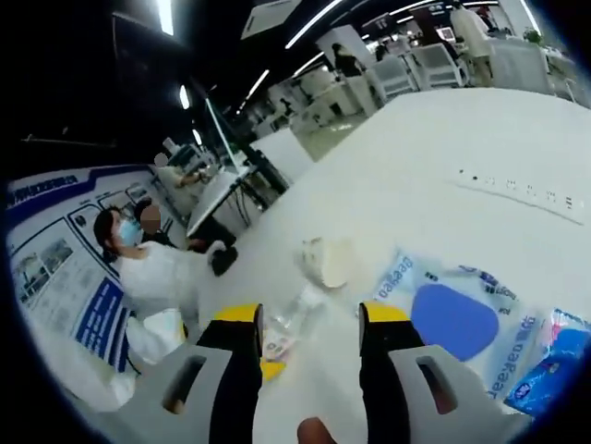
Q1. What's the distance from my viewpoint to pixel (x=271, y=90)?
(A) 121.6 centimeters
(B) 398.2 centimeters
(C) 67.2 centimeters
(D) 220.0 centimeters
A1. (B)

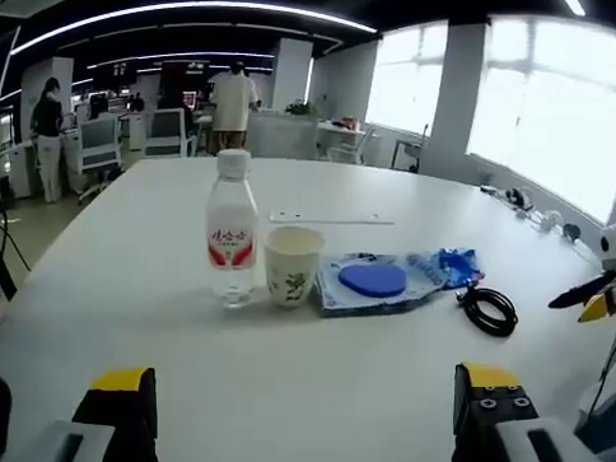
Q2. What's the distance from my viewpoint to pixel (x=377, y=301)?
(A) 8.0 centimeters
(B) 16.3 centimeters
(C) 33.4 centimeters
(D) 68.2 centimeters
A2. (C)

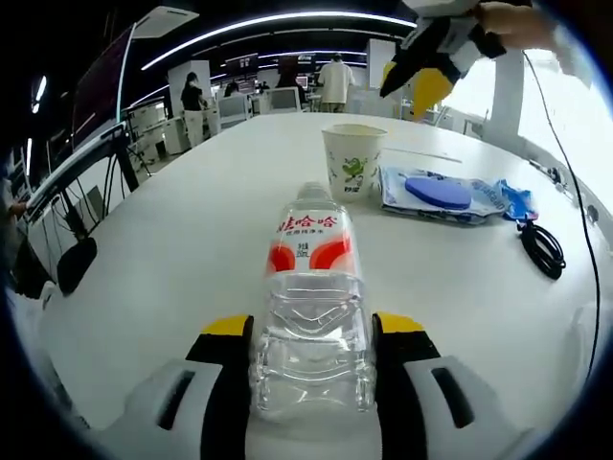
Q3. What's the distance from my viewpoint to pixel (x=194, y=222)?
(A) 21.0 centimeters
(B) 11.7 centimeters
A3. (A)

